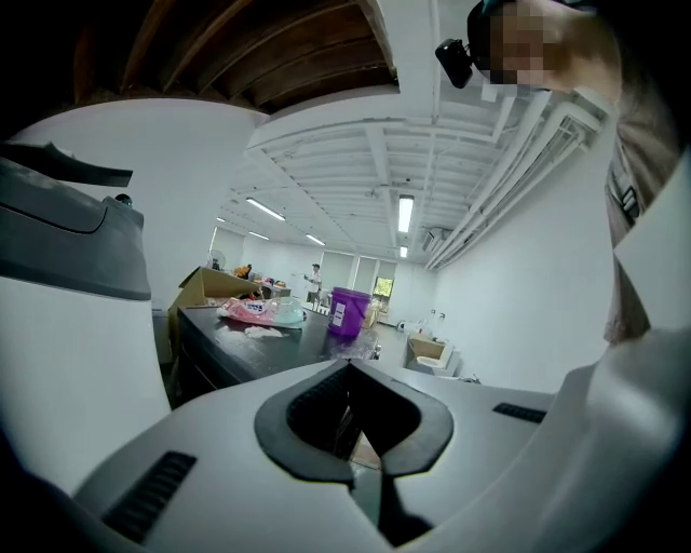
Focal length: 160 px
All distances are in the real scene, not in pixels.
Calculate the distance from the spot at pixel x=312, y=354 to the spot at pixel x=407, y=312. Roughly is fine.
about 13 ft
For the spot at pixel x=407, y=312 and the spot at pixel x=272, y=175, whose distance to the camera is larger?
the spot at pixel x=407, y=312
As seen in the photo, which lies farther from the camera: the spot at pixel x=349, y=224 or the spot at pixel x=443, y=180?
the spot at pixel x=349, y=224
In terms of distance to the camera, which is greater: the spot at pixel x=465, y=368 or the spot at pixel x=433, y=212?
the spot at pixel x=433, y=212
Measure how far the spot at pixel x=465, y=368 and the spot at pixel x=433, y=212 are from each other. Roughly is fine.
about 8 ft
